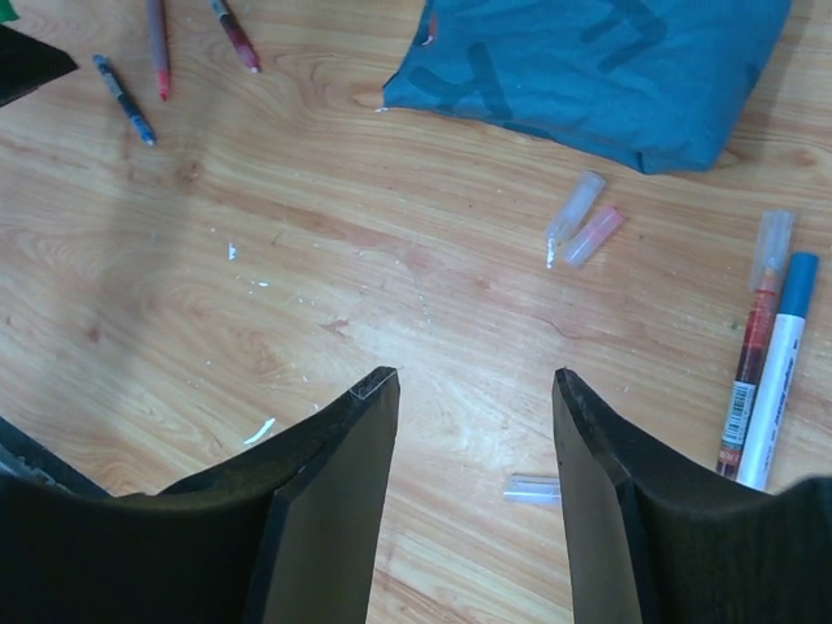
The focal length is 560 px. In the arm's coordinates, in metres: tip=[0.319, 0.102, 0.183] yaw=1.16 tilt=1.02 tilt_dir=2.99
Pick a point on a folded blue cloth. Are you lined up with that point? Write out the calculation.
Folded blue cloth: pixel (603, 66)
Spot straight below the gripper: (610, 374)
Gap right in the picture ~ 0.011 m
Gap up in the picture ~ 0.149 m
Picture right, in the arm's axes = (cos(yaw), sin(yaw)) = (cos(1.16), sin(1.16)) = (0.399, 0.917)
Picture up, in the arm's axes = (-sin(yaw), cos(yaw)) = (-0.917, 0.399)
Move = gap right * picture right + gap up * picture up = 0.011 * (0.399, 0.917) + 0.149 * (-0.917, 0.399) = (-0.132, 0.070) m
Target = tip + move = (0.319, 0.102) + (-0.132, 0.070) = (0.187, 0.172) m
Distance to move = sqrt((-0.132)**2 + 0.070**2) = 0.149 m
Lined up (within 0.02 m)? 0.149 >= 0.02, so no
